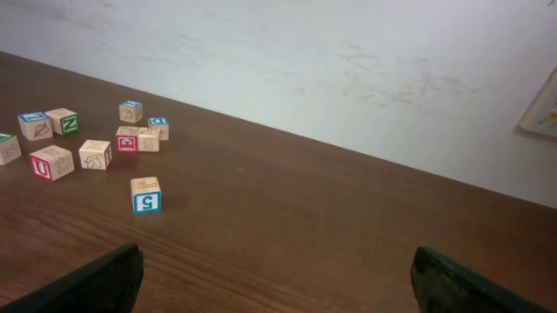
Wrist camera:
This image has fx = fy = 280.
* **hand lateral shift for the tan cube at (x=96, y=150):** Left: 10in
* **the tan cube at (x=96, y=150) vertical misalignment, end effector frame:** Down: 3in
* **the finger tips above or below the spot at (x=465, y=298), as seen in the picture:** Above
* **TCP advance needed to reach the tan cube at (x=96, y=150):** 11in
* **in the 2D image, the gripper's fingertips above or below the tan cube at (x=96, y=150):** Below
